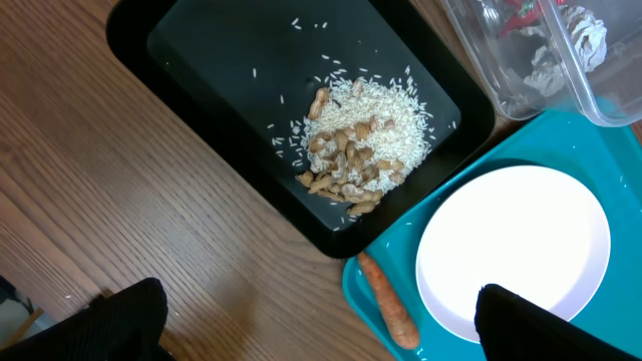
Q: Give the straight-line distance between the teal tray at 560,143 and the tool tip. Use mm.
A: 314 mm
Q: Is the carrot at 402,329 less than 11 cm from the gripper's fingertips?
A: nope
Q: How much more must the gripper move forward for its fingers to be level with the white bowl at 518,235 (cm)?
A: 19.5 cm
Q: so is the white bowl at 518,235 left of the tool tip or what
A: nope
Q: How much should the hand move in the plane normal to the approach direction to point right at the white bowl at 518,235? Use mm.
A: 195 mm right; 118 mm down
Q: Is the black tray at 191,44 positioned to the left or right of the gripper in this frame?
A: left
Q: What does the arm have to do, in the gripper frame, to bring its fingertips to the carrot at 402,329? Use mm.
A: 79 mm right; 196 mm down; 149 mm forward
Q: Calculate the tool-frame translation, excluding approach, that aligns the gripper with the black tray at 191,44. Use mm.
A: 111 mm left; 55 mm up
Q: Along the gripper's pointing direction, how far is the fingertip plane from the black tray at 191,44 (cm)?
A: 22.8 cm
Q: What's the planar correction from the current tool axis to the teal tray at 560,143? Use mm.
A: 224 mm right; 30 mm down
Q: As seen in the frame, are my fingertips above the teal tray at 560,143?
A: nope
